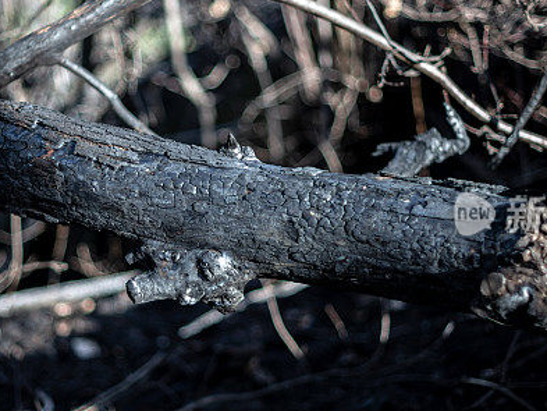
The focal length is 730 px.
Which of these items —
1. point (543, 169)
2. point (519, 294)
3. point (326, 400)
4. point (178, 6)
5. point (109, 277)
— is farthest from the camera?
point (178, 6)

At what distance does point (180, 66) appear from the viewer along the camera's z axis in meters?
6.38

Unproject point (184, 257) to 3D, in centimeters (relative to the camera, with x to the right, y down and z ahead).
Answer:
(-25, 14, 201)

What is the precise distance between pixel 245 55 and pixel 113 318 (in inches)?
124

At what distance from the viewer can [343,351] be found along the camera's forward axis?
4.25 metres

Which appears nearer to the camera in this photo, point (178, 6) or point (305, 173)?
point (305, 173)

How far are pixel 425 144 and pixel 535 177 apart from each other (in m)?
2.17

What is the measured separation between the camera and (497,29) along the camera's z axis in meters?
3.78

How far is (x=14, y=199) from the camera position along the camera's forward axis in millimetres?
2071

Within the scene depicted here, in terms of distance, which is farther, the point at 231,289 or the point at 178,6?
the point at 178,6

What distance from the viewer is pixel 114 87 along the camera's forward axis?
6741 millimetres

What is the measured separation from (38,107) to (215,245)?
694mm

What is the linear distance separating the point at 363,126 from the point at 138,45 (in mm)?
2152

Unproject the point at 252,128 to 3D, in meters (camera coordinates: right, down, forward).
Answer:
(-0.20, -0.71, 6.81)

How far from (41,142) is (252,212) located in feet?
2.07

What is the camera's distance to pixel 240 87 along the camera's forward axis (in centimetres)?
719

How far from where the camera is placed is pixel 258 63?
6.55m

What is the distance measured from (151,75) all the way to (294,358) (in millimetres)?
3435

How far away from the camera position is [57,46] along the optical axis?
2.49m

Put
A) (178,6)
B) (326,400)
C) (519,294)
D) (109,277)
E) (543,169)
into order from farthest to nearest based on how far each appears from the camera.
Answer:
(178,6) > (109,277) > (543,169) > (326,400) > (519,294)

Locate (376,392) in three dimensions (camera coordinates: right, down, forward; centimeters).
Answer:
(47, 87, 347)

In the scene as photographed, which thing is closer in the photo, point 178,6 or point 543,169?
point 543,169

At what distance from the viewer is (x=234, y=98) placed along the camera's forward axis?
7.16 meters
